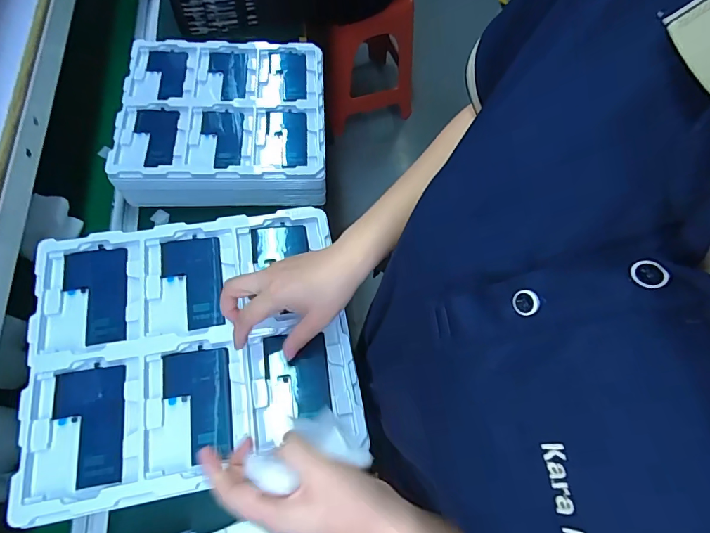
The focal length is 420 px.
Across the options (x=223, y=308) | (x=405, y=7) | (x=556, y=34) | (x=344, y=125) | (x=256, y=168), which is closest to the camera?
(x=556, y=34)

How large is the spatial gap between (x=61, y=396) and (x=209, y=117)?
45.3cm

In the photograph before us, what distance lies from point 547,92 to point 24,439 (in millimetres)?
506

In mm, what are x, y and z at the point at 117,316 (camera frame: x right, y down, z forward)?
(-253, 53, 442)

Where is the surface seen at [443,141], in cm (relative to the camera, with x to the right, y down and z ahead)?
(8.8, -12.3, 41.2)

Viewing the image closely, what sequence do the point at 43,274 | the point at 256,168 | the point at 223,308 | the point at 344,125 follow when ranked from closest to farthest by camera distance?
1. the point at 223,308
2. the point at 43,274
3. the point at 256,168
4. the point at 344,125

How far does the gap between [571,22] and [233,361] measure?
15.51 inches

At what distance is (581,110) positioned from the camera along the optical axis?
0.619 feet

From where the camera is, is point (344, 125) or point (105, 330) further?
point (344, 125)

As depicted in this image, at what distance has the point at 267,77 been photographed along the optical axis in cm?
70.6

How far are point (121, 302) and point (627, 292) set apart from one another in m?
0.460

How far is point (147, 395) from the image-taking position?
0.414 metres

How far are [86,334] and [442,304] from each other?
1.276ft

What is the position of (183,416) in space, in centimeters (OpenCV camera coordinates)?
(-16.9, 14.8, 41.1)

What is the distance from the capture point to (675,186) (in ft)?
0.453

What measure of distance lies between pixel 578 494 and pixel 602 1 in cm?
21.5

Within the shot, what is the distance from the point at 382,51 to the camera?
5.493 ft

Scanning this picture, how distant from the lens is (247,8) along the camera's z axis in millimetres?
834

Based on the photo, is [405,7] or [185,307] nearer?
[185,307]

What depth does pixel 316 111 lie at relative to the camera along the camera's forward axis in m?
0.680

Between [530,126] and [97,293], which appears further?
[97,293]

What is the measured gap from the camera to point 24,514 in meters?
0.361

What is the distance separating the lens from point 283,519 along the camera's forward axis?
277mm
